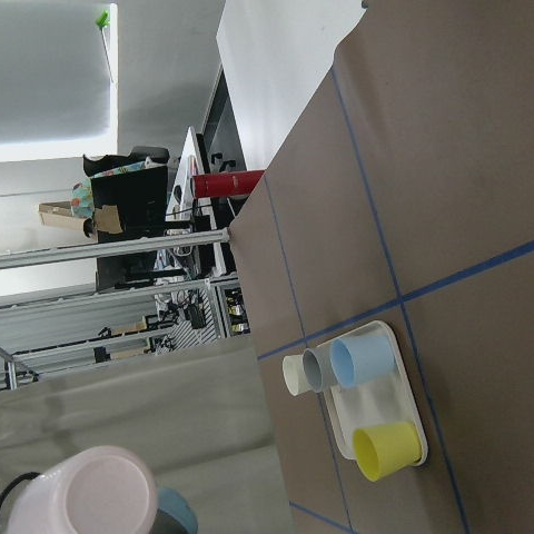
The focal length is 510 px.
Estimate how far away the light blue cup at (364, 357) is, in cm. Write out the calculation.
True size ≈ 9.7 cm
Edges: (331, 366), (393, 350)
Apparent size = √((393 − 331)² + (366 − 350)²) = 64 px
Distance = focal length × true size / apparent size = 510 × 9.7 / 64 = 77.3 cm
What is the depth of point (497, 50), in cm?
52.4
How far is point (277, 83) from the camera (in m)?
1.317
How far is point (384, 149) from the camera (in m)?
0.737
